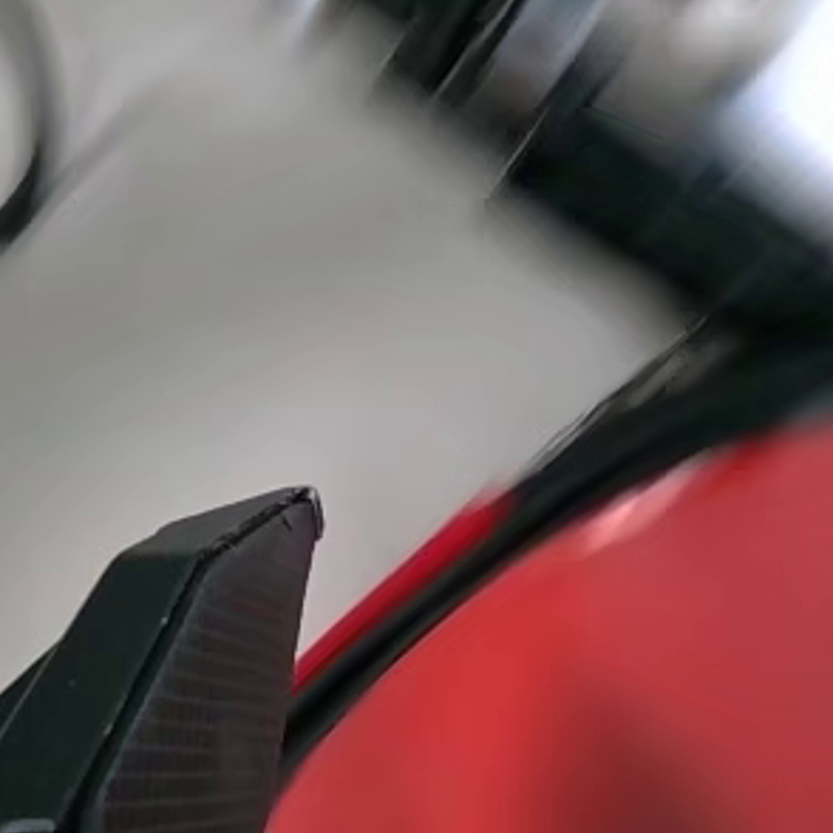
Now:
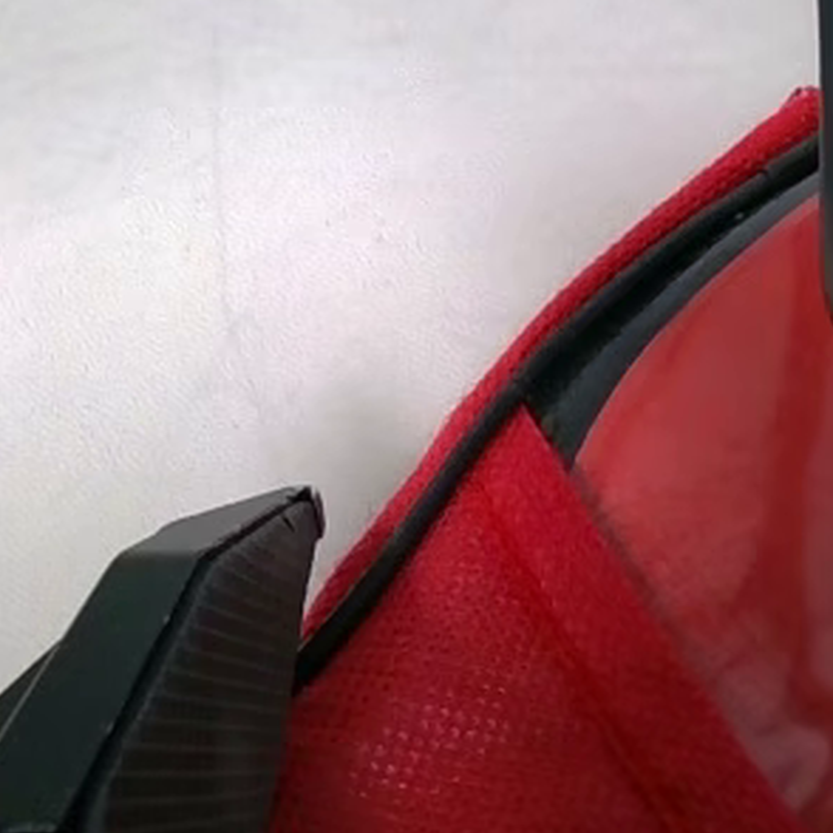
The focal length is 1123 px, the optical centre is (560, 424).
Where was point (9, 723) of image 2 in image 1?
on the gripper
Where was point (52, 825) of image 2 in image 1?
on the gripper
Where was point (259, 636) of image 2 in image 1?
on the gripper
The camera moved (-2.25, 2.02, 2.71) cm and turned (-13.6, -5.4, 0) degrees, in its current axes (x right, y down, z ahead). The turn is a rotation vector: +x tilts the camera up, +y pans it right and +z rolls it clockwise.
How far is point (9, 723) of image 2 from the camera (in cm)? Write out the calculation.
In image 1: it moves with the camera, so can't triangulate
Depth by eye ≈ 6.5 cm
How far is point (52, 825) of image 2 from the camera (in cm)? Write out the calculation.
In image 1: it moves with the camera, so can't triangulate
Depth by eye ≈ 5.8 cm
